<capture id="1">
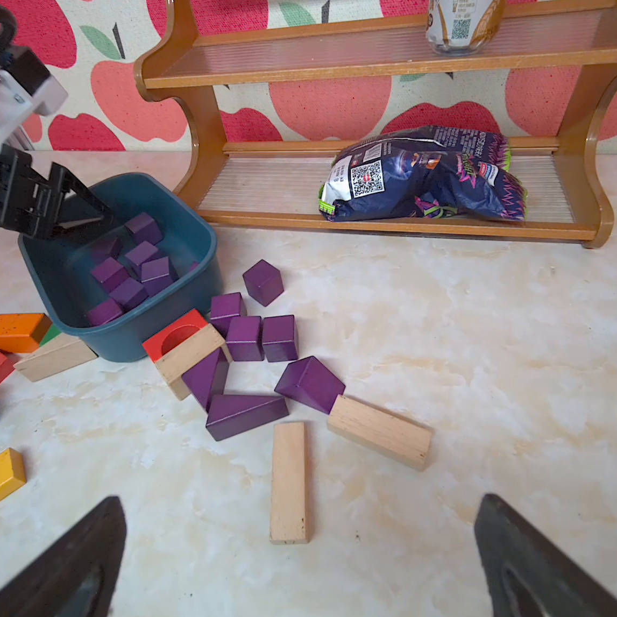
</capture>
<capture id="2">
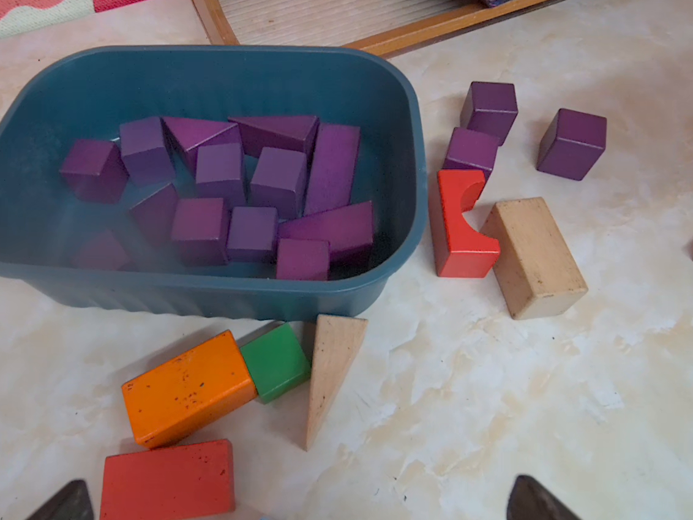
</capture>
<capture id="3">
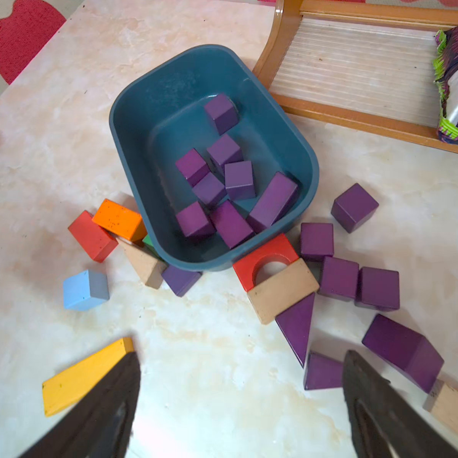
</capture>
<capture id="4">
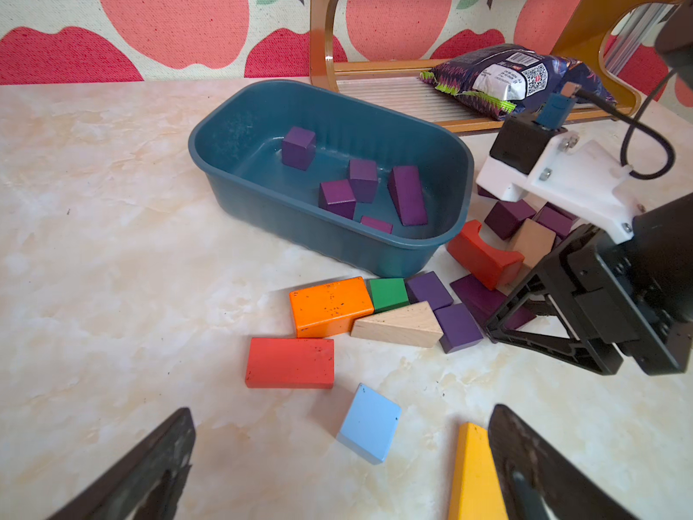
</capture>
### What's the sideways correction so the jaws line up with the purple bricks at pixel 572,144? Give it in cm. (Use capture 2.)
Best guess: 17.8 cm right.

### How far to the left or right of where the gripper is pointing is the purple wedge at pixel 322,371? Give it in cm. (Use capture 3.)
Best guess: 6.5 cm right.

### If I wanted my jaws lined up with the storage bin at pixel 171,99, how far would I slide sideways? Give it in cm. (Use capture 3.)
Maybe 9.3 cm left.

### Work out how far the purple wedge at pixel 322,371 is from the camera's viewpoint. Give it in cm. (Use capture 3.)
The camera is 20.1 cm from the purple wedge at pixel 322,371.

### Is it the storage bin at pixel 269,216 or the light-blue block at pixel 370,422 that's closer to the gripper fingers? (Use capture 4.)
Nearer: the light-blue block

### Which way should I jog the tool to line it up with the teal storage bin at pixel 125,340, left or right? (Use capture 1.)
I'd say left.

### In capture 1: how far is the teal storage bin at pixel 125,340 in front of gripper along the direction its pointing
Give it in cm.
Approximately 22.1 cm.

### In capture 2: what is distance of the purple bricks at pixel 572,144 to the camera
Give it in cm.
The camera is 26.3 cm from the purple bricks at pixel 572,144.

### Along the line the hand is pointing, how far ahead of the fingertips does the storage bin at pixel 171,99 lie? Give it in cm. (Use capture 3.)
That'd be 31.5 cm.

